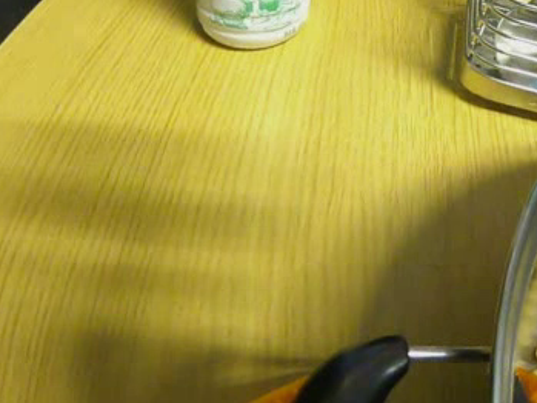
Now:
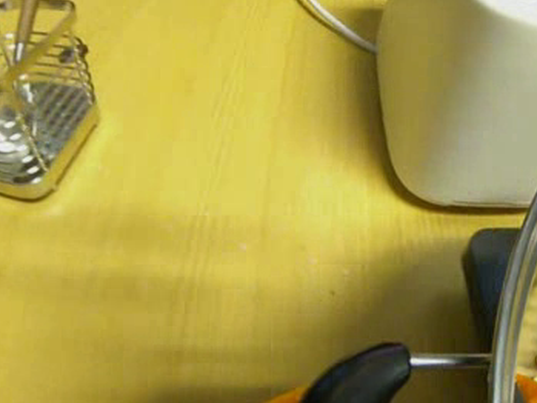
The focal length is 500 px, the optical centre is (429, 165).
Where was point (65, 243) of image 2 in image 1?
out of view
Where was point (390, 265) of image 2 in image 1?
out of view
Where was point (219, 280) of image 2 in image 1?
out of view
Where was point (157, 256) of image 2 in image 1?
out of view
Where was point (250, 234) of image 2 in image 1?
out of view
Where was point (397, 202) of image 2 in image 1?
out of view
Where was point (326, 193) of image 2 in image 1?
out of view
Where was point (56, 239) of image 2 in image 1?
out of view
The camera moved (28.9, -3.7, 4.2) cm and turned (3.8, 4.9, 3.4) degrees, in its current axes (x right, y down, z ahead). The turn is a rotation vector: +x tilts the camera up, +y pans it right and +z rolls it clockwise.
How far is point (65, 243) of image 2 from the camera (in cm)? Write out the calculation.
In image 1: out of view, so can't triangulate
Depth by eye ≈ 22.9 cm
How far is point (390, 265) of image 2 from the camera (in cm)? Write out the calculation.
In image 1: out of view, so can't triangulate
Depth by eye ≈ 29.1 cm
